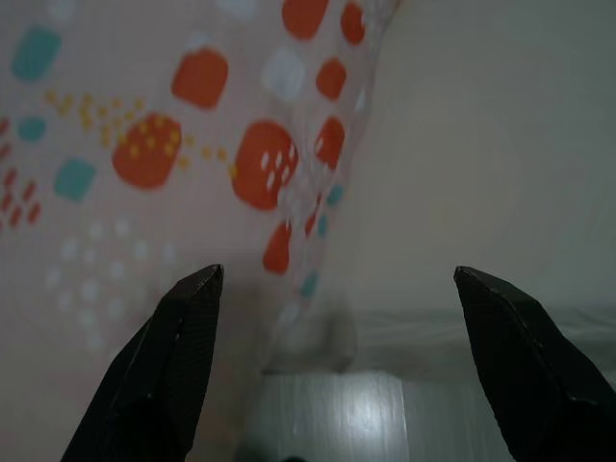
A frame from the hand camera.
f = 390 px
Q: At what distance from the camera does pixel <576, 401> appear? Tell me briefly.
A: Somewhere near 2.6 inches.
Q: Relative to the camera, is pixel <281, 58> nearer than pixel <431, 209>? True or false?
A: True
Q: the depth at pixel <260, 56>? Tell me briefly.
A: Close to 8.4 inches.
